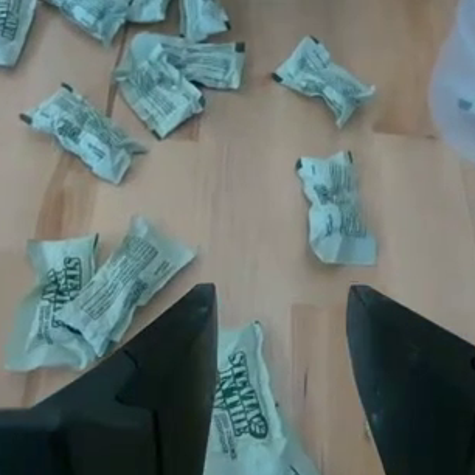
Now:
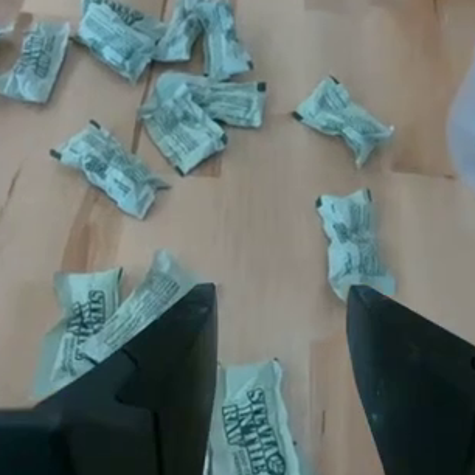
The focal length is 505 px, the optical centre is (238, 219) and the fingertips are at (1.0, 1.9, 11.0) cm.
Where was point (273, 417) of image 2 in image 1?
[254, 379]
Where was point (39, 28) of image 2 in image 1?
out of view
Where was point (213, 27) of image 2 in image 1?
out of view
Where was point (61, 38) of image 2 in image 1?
out of view
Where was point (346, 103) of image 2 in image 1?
[327, 63]
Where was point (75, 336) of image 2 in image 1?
[51, 303]
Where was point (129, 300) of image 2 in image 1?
[106, 266]
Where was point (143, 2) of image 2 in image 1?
out of view
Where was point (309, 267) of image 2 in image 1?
[289, 230]
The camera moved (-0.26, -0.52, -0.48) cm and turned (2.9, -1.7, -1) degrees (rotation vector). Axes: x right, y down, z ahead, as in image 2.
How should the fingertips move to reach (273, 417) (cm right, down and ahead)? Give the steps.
Match in image 1: (254, 379)
Lens distortion: small
With the camera's turn undone = (254, 379) rotated by (-2.9, 1.7, 1) degrees = (266, 408)
Parallax in y = 408 - 417 = -9 px, too small to triangulate
Estimated depth ≈ 19.1 cm
Right of the camera = (x - centre x) * depth / focal length = (273 - 238) * 19.1 / 505 = 1.3 cm
Down from the camera = (y - centre y) * depth / focal length = (417 - 219) * 19.1 / 505 = 7.5 cm
Offset = (right, down, depth) - fingertips = (1.3, 7.5, 19.1) - (1.0, 1.9, 11.0) = (0.3, 5.6, 8.1) cm
Between the fingers? no
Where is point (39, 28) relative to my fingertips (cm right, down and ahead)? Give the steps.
Match in image 1: out of view, so can't triangulate
Estimated depth ≈ 28.4 cm
Right of the camera = (x - centre x) * depth / focal length = (39 - 238) * 28.4 / 505 = -11.2 cm
Down from the camera = (y - centre y) * depth / focal length = (28 - 219) * 28.4 / 505 = -10.7 cm
Offset = (right, down, depth) - fingertips = (-11.2, -10.7, 28.4) - (1.0, 1.9, 11.0) = (-12.2, -12.6, 17.4) cm
Between the fingers? no
